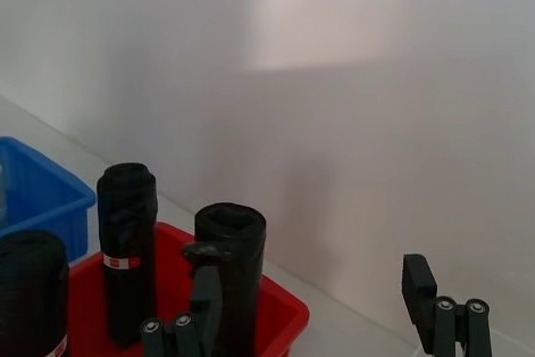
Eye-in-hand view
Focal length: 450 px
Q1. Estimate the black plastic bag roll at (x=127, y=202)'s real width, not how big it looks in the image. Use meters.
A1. Around 0.04 m.

